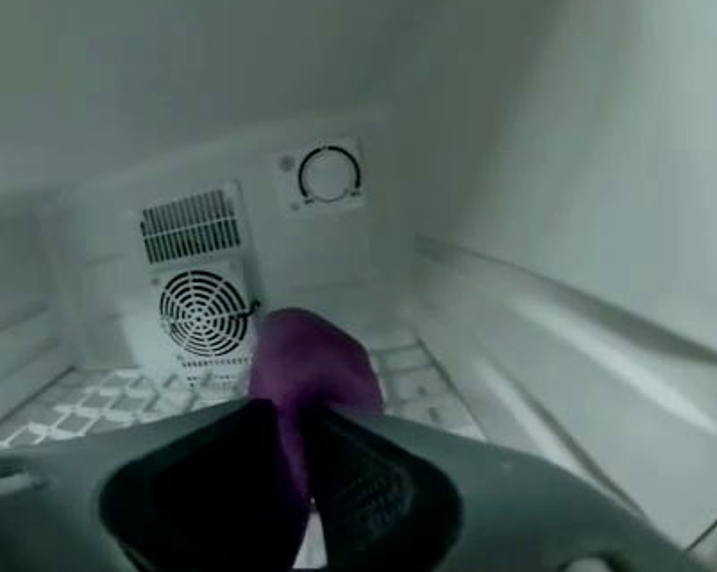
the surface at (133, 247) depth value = 17.9 centimeters
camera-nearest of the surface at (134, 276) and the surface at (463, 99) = The surface at (463, 99)
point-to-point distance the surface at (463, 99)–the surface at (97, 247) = 29.1 centimeters
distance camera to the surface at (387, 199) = 18.9 centimeters
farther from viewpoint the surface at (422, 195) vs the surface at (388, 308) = The surface at (388, 308)
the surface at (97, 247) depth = 17.3 centimeters
